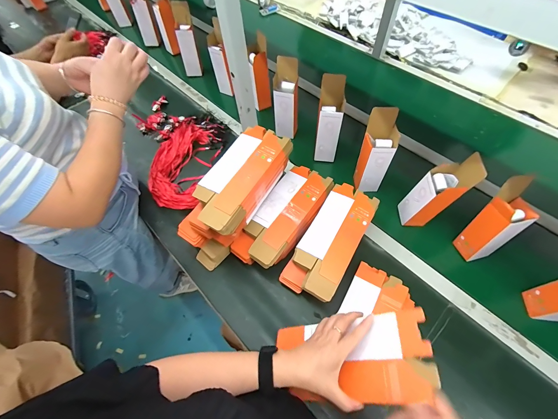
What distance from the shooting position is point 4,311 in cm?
84.3

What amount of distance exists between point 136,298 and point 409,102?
5.476ft

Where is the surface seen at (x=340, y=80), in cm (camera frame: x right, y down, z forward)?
(16.2, -33.7, 69.8)

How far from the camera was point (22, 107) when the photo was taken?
454mm

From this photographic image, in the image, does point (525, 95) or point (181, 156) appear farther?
point (525, 95)

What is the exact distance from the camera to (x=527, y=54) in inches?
42.16

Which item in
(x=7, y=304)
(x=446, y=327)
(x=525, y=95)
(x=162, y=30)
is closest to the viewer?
(x=446, y=327)

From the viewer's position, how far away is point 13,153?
412mm

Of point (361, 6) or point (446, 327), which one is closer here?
point (446, 327)

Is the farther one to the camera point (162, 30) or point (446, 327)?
point (162, 30)

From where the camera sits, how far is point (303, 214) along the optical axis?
644 millimetres

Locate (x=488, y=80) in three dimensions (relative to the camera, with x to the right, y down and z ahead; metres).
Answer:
(0.786, -0.483, 1.002)

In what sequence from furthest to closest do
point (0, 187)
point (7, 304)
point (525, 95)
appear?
point (525, 95), point (7, 304), point (0, 187)

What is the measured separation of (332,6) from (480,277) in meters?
1.372

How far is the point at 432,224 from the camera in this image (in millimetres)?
790

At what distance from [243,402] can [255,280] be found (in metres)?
0.316

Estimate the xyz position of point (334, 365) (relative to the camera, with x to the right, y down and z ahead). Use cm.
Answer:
(8.0, 22.6, 38.6)

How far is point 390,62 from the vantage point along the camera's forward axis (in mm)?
1120

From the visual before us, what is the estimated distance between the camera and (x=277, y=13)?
140.8 centimetres

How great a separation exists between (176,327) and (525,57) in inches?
75.85

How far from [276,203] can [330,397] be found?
0.407 meters

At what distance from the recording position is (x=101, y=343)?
50.86 inches

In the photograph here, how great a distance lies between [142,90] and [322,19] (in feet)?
3.044
